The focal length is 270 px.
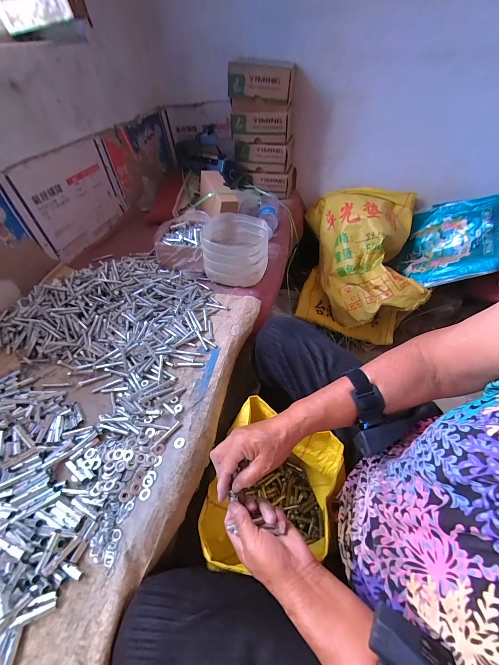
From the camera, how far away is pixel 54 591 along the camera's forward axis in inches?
12.23

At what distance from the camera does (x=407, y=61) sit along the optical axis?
0.656 meters

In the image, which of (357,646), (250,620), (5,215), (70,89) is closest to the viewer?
(357,646)

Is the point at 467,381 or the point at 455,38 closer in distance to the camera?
the point at 467,381

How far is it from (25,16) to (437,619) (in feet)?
3.980

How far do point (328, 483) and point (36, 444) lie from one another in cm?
51.0

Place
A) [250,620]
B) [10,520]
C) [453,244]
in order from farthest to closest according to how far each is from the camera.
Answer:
[453,244] → [10,520] → [250,620]

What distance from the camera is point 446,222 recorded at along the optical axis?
2.995 ft

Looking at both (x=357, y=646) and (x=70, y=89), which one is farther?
(x=70, y=89)

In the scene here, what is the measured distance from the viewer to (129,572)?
0.316 m

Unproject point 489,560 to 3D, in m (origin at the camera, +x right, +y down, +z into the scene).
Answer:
(0.188, 0.179, 0.211)

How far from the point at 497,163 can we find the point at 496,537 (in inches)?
52.50

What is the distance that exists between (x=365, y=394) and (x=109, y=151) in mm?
952

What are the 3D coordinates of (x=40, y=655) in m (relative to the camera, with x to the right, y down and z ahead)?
(-0.218, 0.337, 0.280)

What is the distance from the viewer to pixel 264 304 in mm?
651

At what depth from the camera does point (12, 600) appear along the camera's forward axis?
0.989ft

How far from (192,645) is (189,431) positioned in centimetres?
22.7

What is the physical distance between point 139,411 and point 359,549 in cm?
36.3

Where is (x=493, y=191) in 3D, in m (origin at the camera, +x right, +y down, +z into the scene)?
(1.007, -0.582, 1.112)

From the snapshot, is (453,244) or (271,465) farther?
(453,244)

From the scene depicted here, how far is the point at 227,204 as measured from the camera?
72.3 centimetres

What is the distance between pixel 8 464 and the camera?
1.285 feet

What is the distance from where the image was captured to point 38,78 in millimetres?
591
